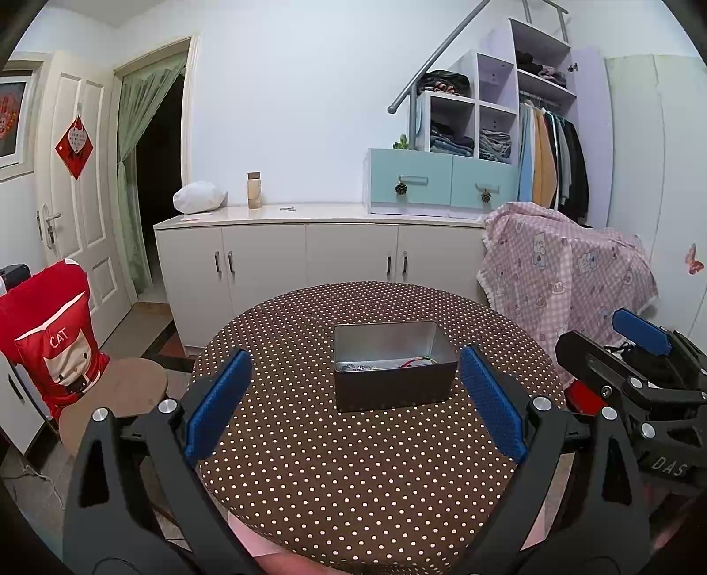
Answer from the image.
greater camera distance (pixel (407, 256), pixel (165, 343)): pixel (165, 343)
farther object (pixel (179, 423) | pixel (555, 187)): pixel (555, 187)
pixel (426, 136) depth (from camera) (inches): 42
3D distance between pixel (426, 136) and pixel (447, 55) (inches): 29
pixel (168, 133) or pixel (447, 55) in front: pixel (447, 55)
